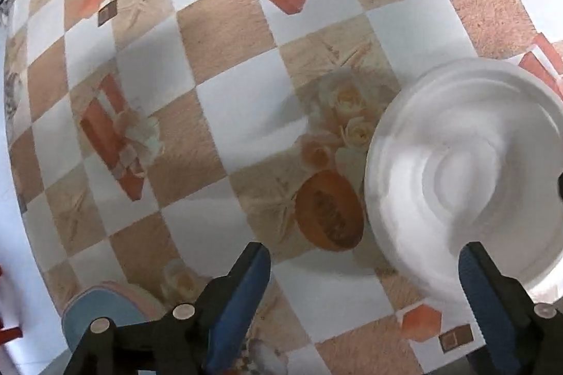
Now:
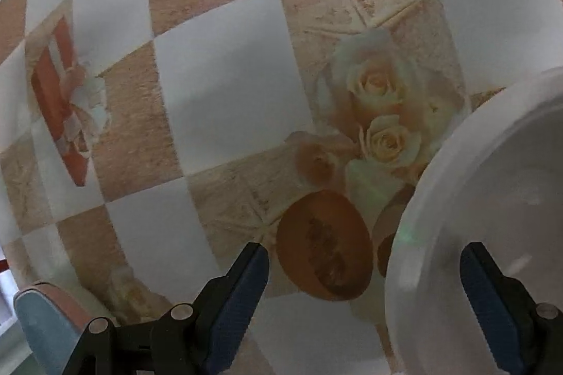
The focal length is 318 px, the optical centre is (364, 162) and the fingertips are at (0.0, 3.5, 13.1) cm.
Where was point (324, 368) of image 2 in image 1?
[341, 315]
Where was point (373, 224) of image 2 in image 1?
[358, 188]
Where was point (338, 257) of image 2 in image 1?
[339, 216]
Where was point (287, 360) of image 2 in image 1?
[312, 313]
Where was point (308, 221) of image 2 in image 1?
[315, 193]
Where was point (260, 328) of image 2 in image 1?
[288, 286]
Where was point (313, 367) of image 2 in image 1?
[332, 316]
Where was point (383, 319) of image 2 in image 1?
[378, 263]
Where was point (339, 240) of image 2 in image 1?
[337, 203]
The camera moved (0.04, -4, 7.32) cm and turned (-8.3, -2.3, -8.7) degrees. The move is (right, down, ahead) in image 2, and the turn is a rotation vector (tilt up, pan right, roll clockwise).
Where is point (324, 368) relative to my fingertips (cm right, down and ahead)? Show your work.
Match in image 1: (341, 315)
Lens distortion: too large to triangulate
Estimated depth: about 14.9 cm
Right of the camera: about -2.3 cm
Down from the camera: about 11.4 cm
Offset = (right, down, depth) - fingertips = (-2.3, 11.4, 14.9) - (0.0, 3.5, 13.1) = (-2.3, 7.9, 1.8) cm
Would the fingertips close on that exact spot? no
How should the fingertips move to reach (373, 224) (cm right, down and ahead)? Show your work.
Match in image 1: (358, 188)
Lens distortion: small
Without the rotation = (358, 188) rotated by (8.3, 2.3, 8.7) degrees = (370, 142)
Disparity in y = 142 - 224 = -82 px
Pixels from centre = 142 - 162 = -20 px
Depth = (focal length * move down - pixels from centre * move ahead) / disparity = (318 * (-4) - (-20) * 7.32) / (-82) = (-1272 - (-146.4)) / (-82) = -1125.6 / (-82) = 13.7 cm
Right of the camera = (x - centre x) * depth / focal length = (373 - 364) * 13.7 / 318 = 0.4 cm
Down from the camera = (y - centre y) * depth / focal length = (224 - 162) * 13.7 / 318 = 2.7 cm
Offset = (right, down, depth) - fingertips = (0.4, 2.7, 13.7) - (0.0, 3.5, 13.1) = (0.4, -0.8, 0.6) cm
Would the fingertips close on that exact spot? maybe
